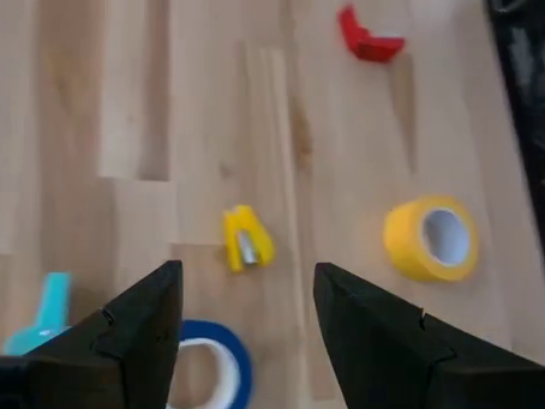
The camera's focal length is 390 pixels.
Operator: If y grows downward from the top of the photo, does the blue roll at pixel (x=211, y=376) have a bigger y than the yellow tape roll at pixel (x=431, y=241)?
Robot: yes
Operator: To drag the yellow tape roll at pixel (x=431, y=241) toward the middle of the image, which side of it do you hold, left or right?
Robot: left
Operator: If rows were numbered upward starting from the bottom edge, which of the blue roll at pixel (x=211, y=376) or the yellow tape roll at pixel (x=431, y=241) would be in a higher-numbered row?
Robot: the yellow tape roll
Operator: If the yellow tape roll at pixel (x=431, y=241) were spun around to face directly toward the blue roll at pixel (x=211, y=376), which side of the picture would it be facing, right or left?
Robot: left
